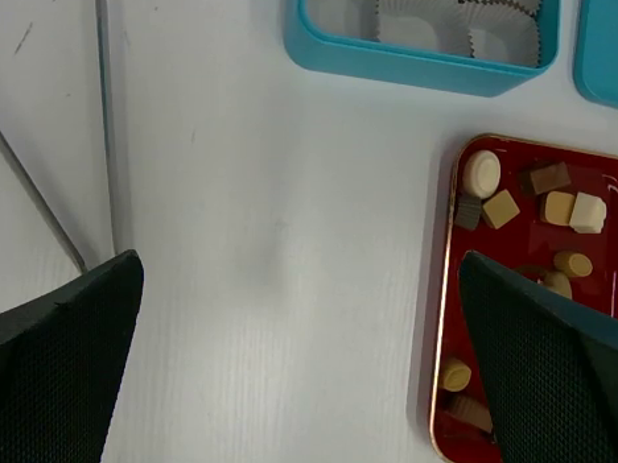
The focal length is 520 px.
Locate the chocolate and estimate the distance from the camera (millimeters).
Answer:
(482, 168), 378 millimeters

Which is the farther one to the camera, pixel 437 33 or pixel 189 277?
pixel 437 33

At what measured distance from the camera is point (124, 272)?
0.444ft

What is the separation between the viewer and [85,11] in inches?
13.43

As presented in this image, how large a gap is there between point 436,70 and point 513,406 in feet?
0.922

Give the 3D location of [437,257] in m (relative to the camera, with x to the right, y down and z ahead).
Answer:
(0.096, 0.019, 0.386)

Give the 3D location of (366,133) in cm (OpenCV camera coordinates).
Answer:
(4.2, -7.2, 37.8)

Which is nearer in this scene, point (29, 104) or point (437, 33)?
point (29, 104)

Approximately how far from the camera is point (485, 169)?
0.378 meters

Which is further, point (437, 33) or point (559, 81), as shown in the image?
point (559, 81)

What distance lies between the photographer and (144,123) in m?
0.348

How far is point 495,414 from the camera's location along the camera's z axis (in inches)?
4.98

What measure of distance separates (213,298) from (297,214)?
82mm

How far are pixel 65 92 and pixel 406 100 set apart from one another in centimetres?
23.9

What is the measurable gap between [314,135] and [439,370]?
18.8cm

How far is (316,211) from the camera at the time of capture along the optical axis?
0.370 meters

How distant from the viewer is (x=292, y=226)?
0.366 meters

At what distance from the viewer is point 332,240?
1.218ft
